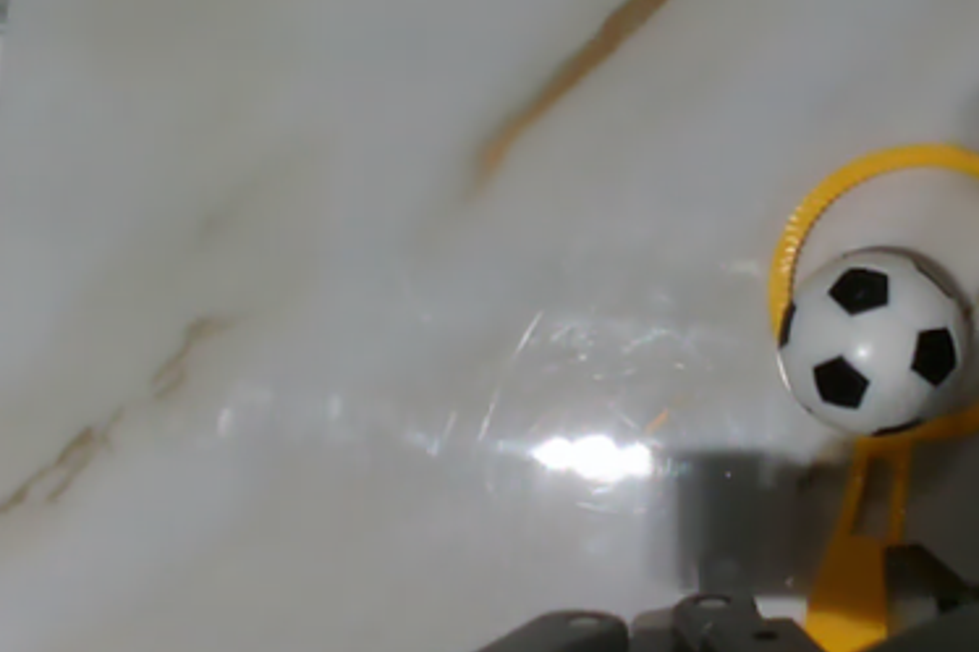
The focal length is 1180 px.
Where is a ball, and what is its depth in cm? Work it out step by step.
Location: (875, 331)
Edge pixels: (778, 341), (967, 341)
Size in the image = 967 - 778 = 189 px
Real size ~ 3.4 cm
Distance from the camera = focal length * real size / size in the image = 1180 * 3.4 / 189 = 21.2 cm
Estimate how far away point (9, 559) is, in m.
0.278
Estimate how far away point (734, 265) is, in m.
0.251
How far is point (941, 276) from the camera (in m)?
0.244
